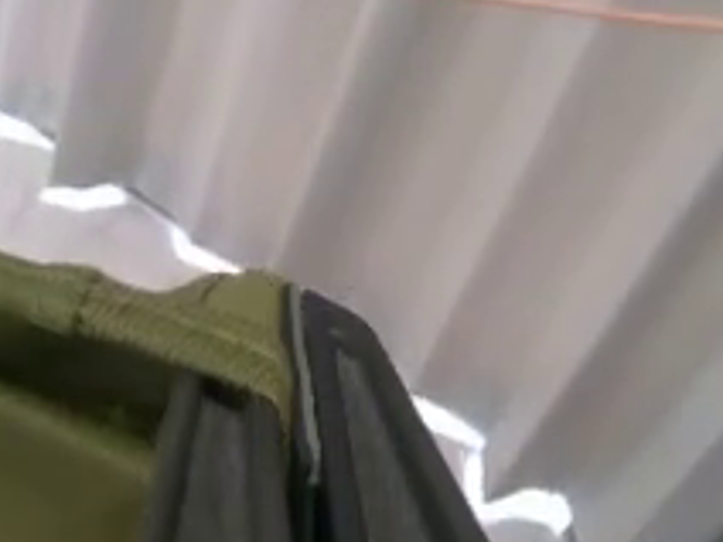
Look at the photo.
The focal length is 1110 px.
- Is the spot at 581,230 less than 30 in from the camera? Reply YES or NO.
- NO
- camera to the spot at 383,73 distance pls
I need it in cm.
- 143.9 cm
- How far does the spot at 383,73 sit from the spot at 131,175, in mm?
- 529 mm
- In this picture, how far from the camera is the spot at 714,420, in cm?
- 136.2 cm
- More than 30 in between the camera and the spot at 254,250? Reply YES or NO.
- YES
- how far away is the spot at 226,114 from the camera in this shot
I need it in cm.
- 162.1 cm
